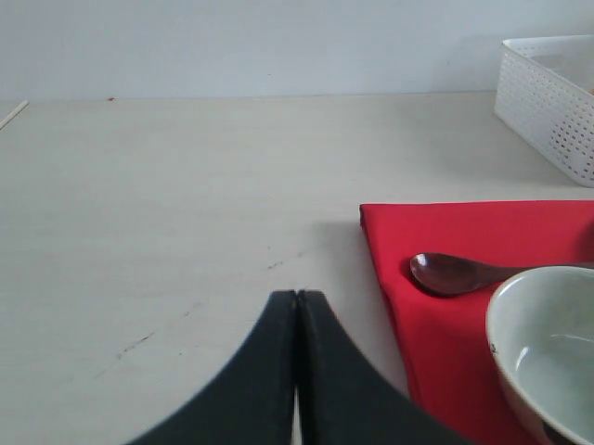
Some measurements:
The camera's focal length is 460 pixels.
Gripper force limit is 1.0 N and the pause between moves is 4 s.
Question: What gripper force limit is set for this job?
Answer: 1.0 N

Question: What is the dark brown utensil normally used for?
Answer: Scooping or stirring food

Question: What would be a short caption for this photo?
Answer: Spoon and bowl on red mat

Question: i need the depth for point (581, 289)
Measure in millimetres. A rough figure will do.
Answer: 288 millimeters

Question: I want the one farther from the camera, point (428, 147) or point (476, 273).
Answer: point (428, 147)

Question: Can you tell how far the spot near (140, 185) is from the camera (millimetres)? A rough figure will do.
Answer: 495 millimeters

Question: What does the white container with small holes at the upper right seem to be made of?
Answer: Plastic

